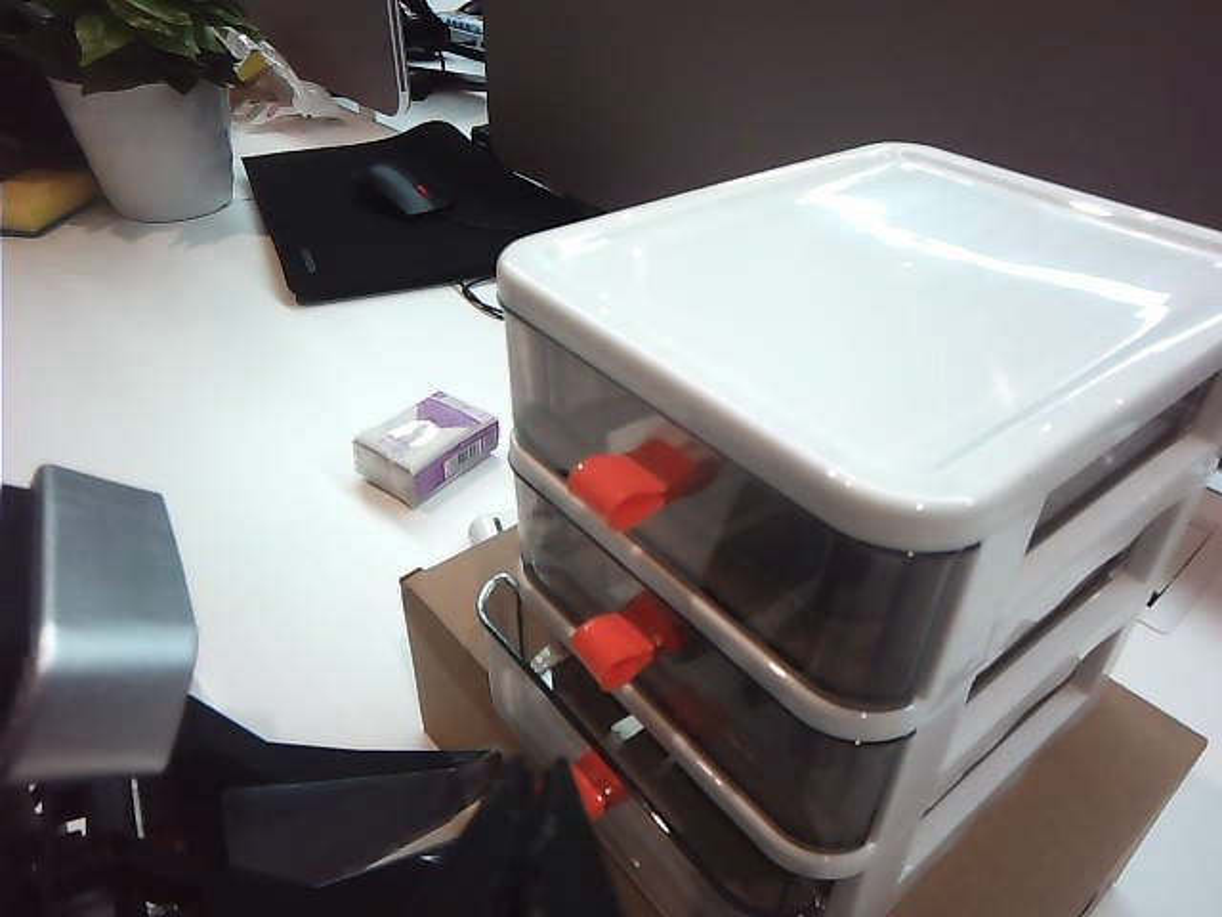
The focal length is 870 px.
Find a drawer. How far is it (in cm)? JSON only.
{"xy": [860, 325], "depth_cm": 18.9}
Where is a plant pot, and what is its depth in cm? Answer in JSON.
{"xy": [151, 134], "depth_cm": 80.0}
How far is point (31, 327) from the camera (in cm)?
68.5
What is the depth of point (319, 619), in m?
0.445
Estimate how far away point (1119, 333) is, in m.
0.189
